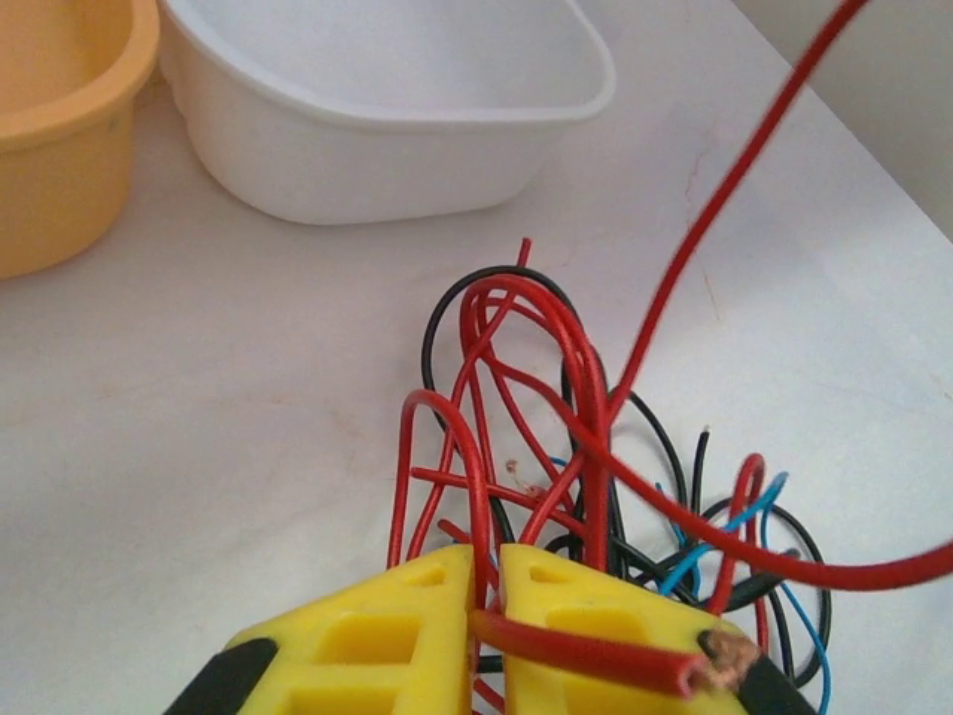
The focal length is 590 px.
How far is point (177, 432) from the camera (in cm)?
16.1
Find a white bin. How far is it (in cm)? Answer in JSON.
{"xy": [329, 110], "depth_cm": 15.4}
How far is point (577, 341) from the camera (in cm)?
12.8
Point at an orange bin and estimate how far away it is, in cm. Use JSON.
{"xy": [78, 55], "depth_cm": 19.9}
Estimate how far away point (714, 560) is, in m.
0.21
